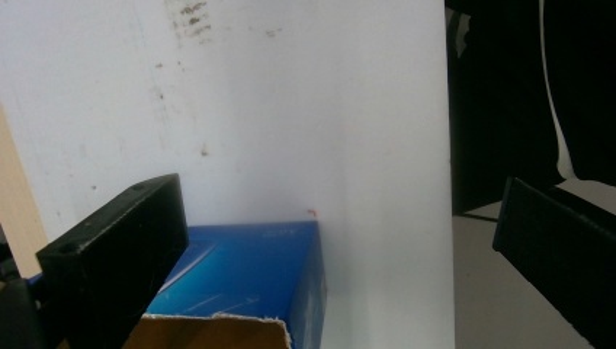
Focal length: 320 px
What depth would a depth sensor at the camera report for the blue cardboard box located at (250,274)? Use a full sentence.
The estimated depth of the blue cardboard box located at (250,274) from the camera is 248mm.
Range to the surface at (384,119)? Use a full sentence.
Seen from the camera, the surface at (384,119) lies at a depth of 310mm.
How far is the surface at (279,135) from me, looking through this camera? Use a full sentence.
The image puts the surface at (279,135) at a depth of 330mm.
